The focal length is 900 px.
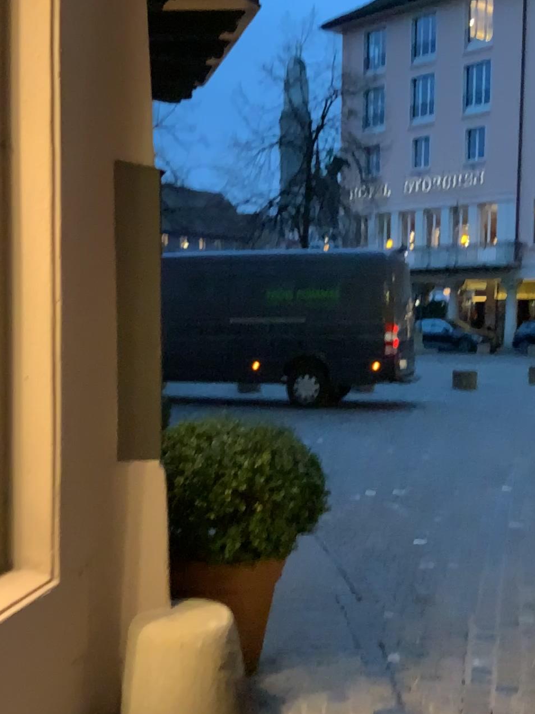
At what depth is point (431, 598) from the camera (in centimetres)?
452

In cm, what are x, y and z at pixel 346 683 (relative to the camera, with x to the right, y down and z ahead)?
(31, 127, 350)

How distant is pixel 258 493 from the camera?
3.38 meters

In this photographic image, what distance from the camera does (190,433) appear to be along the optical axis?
3.50m

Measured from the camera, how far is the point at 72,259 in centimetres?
276

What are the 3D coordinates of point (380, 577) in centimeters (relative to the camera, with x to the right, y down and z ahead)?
(61, 119, 486)

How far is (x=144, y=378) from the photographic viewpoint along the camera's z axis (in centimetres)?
310

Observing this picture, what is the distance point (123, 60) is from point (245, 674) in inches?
81.8

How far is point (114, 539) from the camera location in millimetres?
2996

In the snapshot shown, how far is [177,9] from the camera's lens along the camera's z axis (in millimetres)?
4593

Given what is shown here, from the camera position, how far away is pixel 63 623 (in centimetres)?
277

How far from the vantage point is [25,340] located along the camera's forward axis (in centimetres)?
265

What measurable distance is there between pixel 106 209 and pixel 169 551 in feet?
4.35

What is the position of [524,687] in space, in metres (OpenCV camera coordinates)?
(0.99, 1.27, 3.44)
